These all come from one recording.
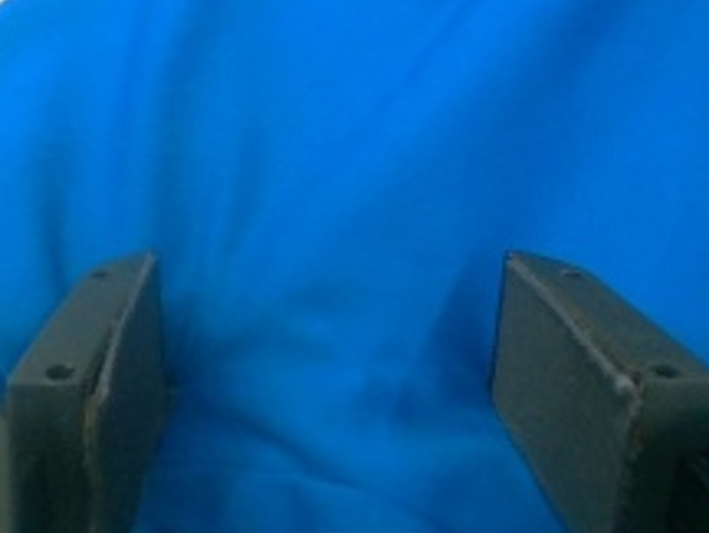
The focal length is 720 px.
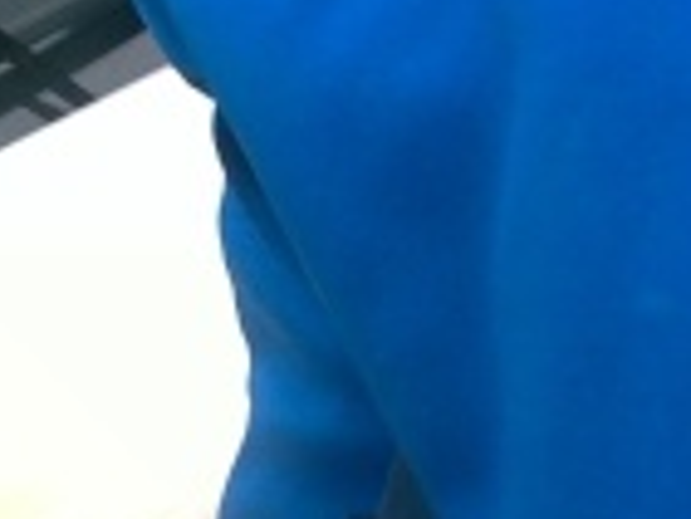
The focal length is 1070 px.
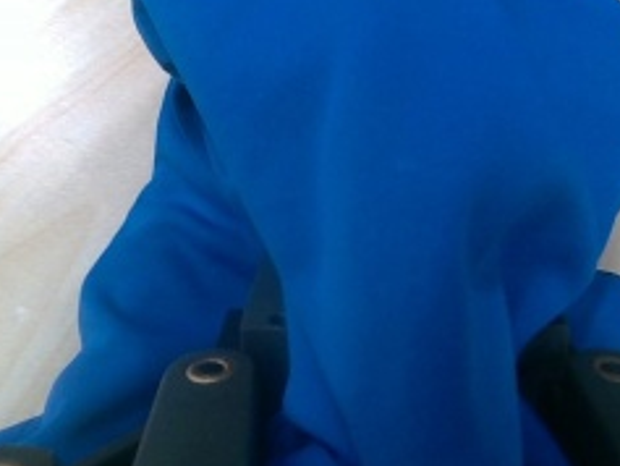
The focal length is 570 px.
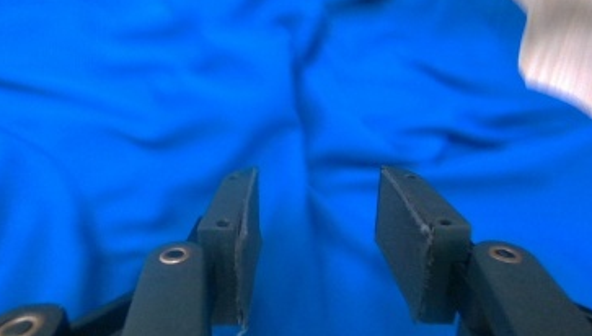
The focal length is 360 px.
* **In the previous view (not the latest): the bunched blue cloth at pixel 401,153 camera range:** 2.9 in.
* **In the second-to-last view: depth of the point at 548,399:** 3.0 in.
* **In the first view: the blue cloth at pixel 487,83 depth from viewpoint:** 5.7 in.
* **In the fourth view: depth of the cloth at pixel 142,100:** 6.0 in.
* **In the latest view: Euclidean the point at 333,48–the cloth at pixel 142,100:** 4.0 in.
